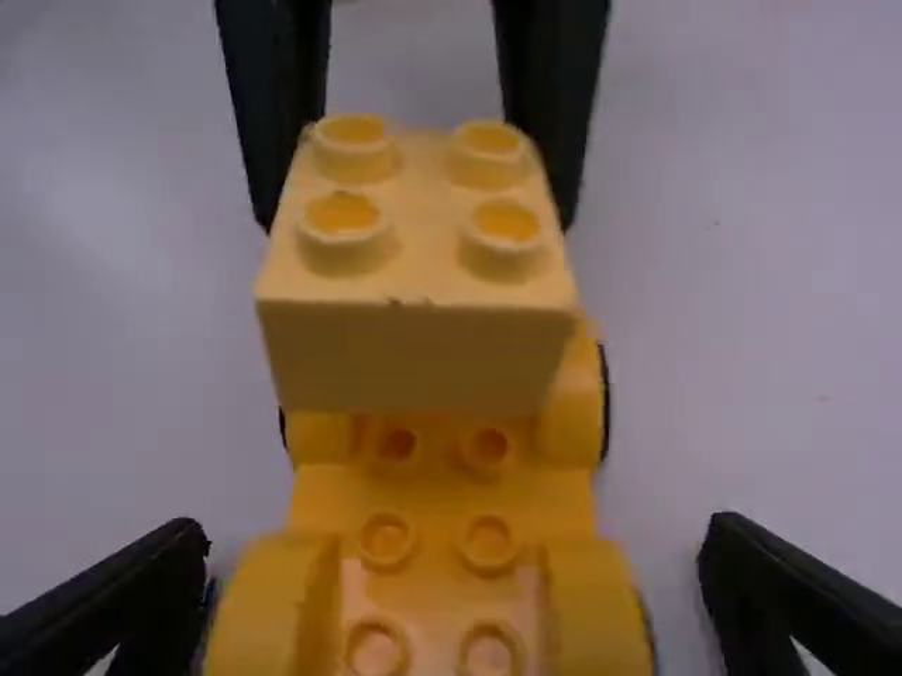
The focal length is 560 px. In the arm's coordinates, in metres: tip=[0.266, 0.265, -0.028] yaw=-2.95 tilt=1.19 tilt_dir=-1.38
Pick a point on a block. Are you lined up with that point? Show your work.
Block: pixel (415, 345)
Spot straight below the gripper: (456, 546)
Offset right in the picture: about -0.003 m
Offset up in the picture: about 0.001 m
Picture right, in the arm's axes = (cos(yaw), sin(yaw)) = (cos(-2.95), sin(-2.95)) = (-0.982, -0.190)
Picture up, in the arm's axes = (-sin(yaw), cos(yaw)) = (0.190, -0.982)
Move = offset right * picture right + offset up * picture up = -0.003 * (-0.982, -0.190) + 0.001 * (0.190, -0.982) = (0.003, 0.000) m
New position = tip + move = (0.266, 0.265) + (0.003, 0.000) = (0.269, 0.265) m
Distance to move = sqrt(0.003^2 + 0.000^2) = 0.003 m
Lined up (within 0.02 m)? 0.003 < 0.02, so yes
